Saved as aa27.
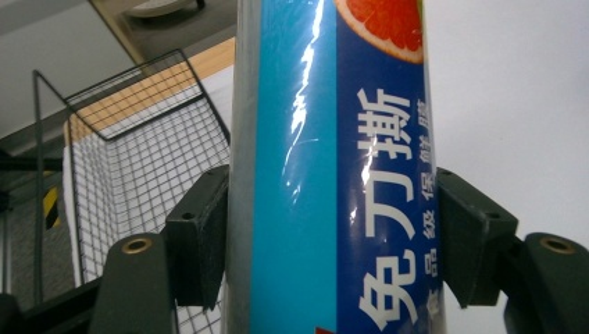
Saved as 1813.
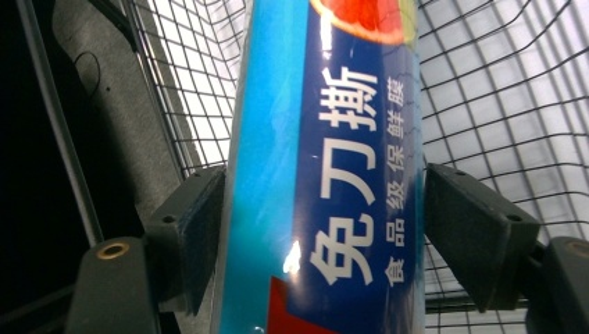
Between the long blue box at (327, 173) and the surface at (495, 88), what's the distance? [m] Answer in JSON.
{"result_m": 0.123}
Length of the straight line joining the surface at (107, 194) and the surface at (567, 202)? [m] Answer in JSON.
{"result_m": 1.287}
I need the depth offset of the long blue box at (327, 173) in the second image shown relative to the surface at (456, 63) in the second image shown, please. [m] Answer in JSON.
{"result_m": -0.084}
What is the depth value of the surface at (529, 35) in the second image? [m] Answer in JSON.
{"result_m": 0.131}
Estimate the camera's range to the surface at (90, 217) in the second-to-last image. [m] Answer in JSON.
{"result_m": 0.301}
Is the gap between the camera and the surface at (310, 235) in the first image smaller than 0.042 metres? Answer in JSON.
{"result": false}
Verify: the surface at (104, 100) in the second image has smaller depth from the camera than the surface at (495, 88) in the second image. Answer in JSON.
{"result": false}
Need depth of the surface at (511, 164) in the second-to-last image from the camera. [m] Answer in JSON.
{"result_m": 0.297}
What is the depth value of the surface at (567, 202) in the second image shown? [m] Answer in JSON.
{"result_m": 0.133}
